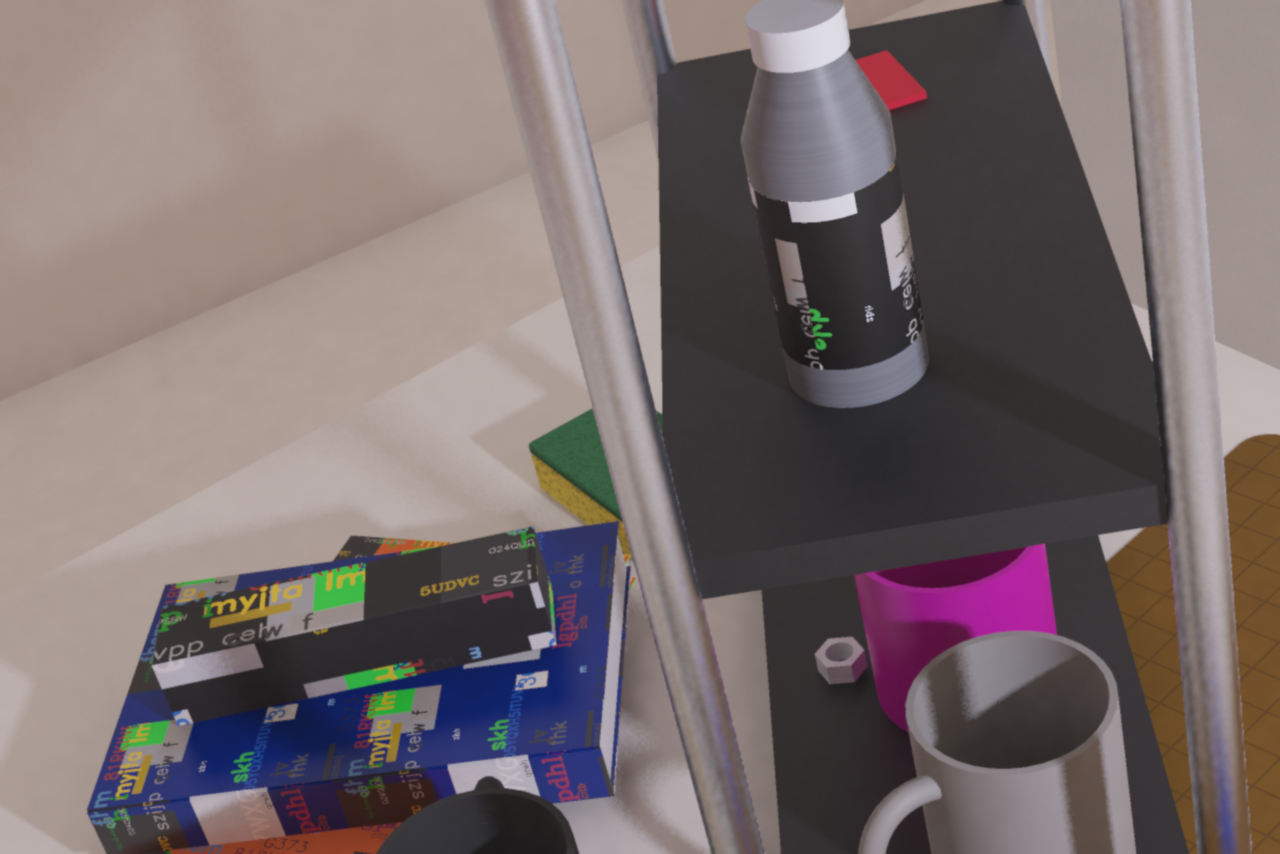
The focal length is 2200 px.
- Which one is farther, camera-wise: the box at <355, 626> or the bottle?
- The box
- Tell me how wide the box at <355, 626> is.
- About 55mm
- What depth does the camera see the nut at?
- About 974mm
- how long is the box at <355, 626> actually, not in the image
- About 181mm
